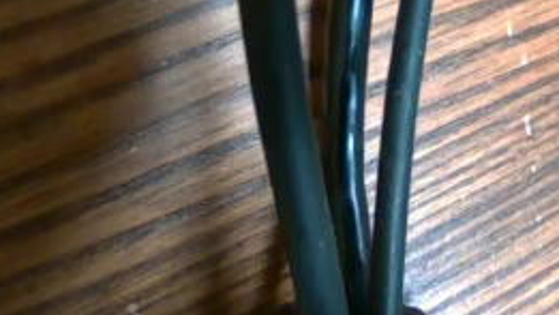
Out of pixel (x=427, y=144) and pixel (x=305, y=196), which is closer in?
A: pixel (x=305, y=196)
B: pixel (x=427, y=144)
-> A
Work out how far pixel (x=127, y=67) is from pixel (x=180, y=84).
-> 0.6 centimetres.
Depth reading at pixel (x=127, y=67)?
A: 33.5 centimetres
B: 16.2 centimetres
C: 7.8 centimetres
D: 3.8 centimetres
-> C
Give me the depth of pixel (x=180, y=84).
A: 3.8 centimetres
B: 1.8 centimetres
C: 8.0 centimetres
D: 0.8 centimetres
-> C
How far is pixel (x=345, y=73) from me, looking through this camera?
A: 8.3 centimetres
B: 5.8 centimetres
C: 16.7 centimetres
D: 11.8 centimetres
-> A
Tell me the distance from the camera to pixel (x=39, y=294).
A: 5.5 centimetres
B: 8.4 centimetres
C: 3.6 centimetres
-> B
Camera distance of pixel (x=395, y=3)?
A: 8.5 centimetres
B: 15.3 centimetres
C: 4.7 centimetres
-> A
